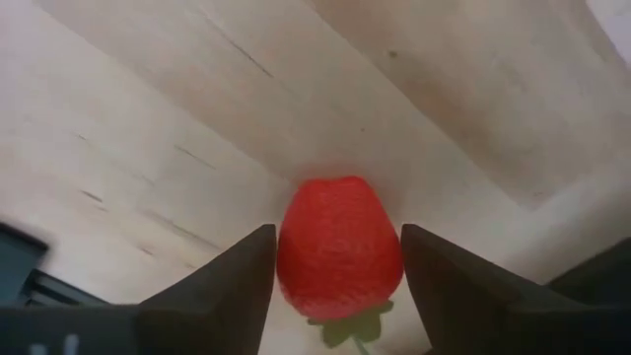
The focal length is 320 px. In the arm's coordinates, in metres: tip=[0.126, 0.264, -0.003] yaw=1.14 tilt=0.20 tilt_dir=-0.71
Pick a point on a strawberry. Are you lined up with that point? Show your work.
Strawberry: at (340, 261)
Spot straight below the gripper: (343, 234)
Error right in the picture: about -0.002 m
Error up in the picture: about 0.006 m (measured parallel to the ground, though from here the point appears below the landing spot)
Picture right, in the arm's axes = (cos(yaw), sin(yaw)) = (cos(1.14), sin(1.14)) = (0.418, 0.909)
Picture up, in the arm's axes = (-sin(yaw), cos(yaw)) = (-0.909, 0.418)
Move = error right * picture right + error up * picture up = -0.002 * (0.418, 0.909) + 0.006 * (-0.909, 0.418) = (-0.006, 0.001) m
Target = tip + move = (0.126, 0.264) + (-0.006, 0.001) = (0.120, 0.265) m
Distance to move = sqrt((-0.006)^2 + 0.001^2) = 0.006 m
Lined up (within 0.02 m)? 0.006 < 0.02, so yes
